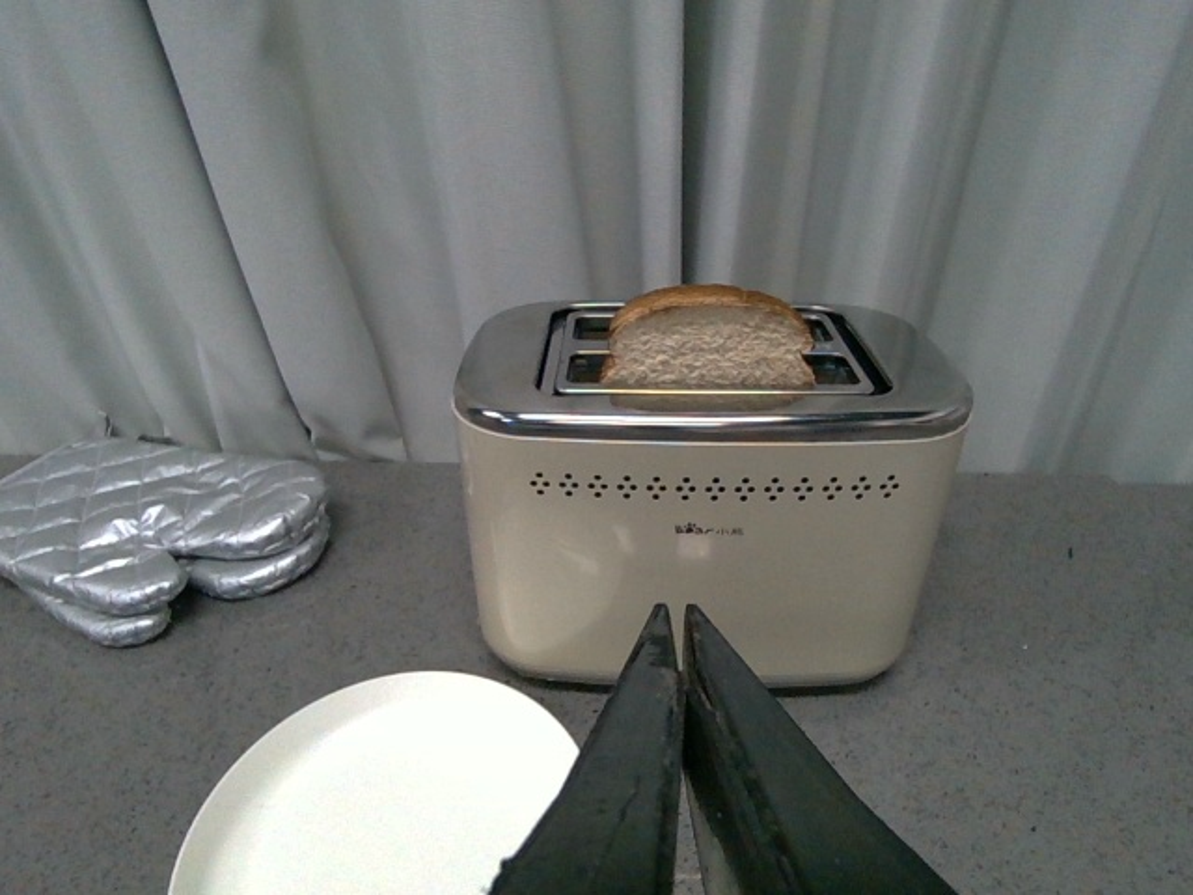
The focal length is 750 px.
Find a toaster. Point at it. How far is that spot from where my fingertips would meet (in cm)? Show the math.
Where the fingertips would meet: at (655, 623), depth ≈ 10.0 cm
Toaster: at (780, 511), depth ≈ 35.1 cm
Ahead = object depth - fingertip depth = 35.1 - 10.0 = 25.1 cm
Right of the fingertips ≈ 7.8 cm
Down from the fingertips ≈ 0.4 cm
Total distance = √(ahead² + right² + down²) = √(25.1² + 7.8² + 0.4²) = 26.3 cm
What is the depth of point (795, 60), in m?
0.527
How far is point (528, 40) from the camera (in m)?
0.462
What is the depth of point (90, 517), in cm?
51.1
